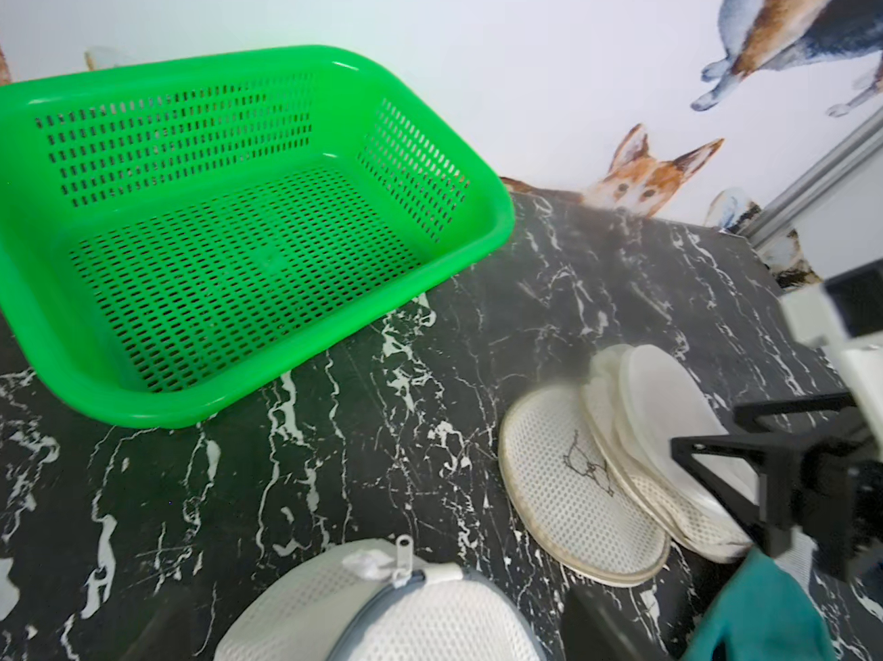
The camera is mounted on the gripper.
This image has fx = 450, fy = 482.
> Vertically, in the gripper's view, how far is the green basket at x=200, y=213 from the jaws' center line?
8 mm up
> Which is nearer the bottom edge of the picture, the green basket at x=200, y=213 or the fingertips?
the fingertips
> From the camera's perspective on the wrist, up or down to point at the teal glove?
down
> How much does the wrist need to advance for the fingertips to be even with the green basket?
about 366 mm
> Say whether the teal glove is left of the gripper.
no
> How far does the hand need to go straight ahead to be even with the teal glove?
about 169 mm
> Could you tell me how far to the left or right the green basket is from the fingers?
166 mm left
